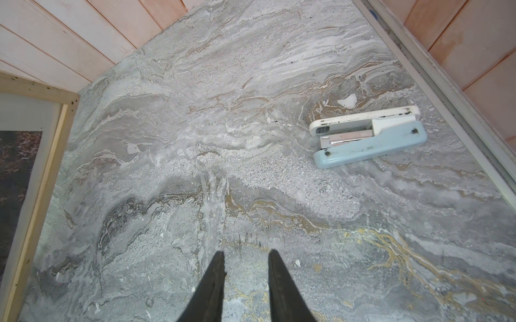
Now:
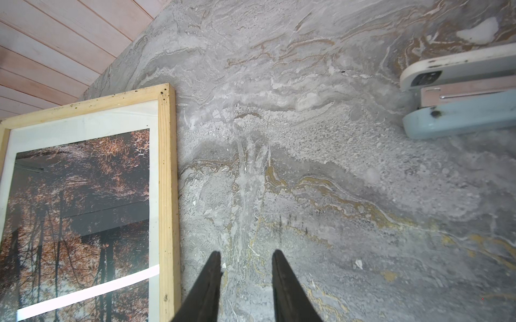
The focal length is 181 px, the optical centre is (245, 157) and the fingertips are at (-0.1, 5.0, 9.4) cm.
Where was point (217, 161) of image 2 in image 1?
[182, 194]
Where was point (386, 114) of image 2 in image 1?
[305, 152]
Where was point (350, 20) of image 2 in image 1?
[278, 86]
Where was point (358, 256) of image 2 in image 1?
[296, 257]
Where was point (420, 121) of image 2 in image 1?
[320, 158]
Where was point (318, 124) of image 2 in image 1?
[262, 160]
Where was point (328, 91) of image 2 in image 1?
[267, 135]
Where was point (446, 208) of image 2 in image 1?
[343, 213]
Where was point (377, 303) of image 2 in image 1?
[311, 291]
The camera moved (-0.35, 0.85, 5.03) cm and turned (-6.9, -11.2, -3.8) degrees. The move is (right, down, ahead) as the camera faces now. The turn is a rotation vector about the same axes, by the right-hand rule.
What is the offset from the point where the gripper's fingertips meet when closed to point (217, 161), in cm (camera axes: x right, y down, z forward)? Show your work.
Match in image 1: (182, 194)
Lens distortion: small
Corrected for the turn = (182, 194) rotated by (6.9, 11.2, 3.8) degrees = (219, 168)
Parallax in y = 168 - 161 = 7 px, too small to triangulate
Depth by eye ≈ 24.5 cm
Right of the camera = (x - centre x) × depth / focal length = (217 - 245) × 24.5 / 181 = -3.8 cm
Down from the camera = (y - centre y) × depth / focal length = (161 - 157) × 24.5 / 181 = 0.5 cm
From the fingertips = (right, down, depth) - fingertips = (-3.8, 0.5, 24.5) - (-0.1, 5.0, 9.4) = (-3.7, -4.5, 15.1) cm
Would closing now pinch that exact spot? no
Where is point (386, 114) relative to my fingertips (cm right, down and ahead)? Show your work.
Match in image 1: (305, 152)
Lens distortion: small
Corrected for the turn = (305, 152) rotated by (6.9, 11.2, 3.8) degrees = (349, 134)
Parallax in x = 349 - 386 = -37 px
Pixels from centre = 349 - 245 = 104 px
Depth = (focal length × move right - pixels from centre × move ahead) / parallax = (181 × (-0.35) - 104 × 5.03) / (-37) = (-63.35 - 523.12) / (-37) = -586.47 / (-37) = 15.9 cm
Right of the camera ≈ 12.5 cm
Down from the camera ≈ -3.6 cm
From the fingertips = (right, down, depth) - fingertips = (12.5, -3.6, 15.9) - (-0.1, 5.0, 9.4) = (12.6, -8.6, 6.5) cm
Would closing now pinch that exact spot? no
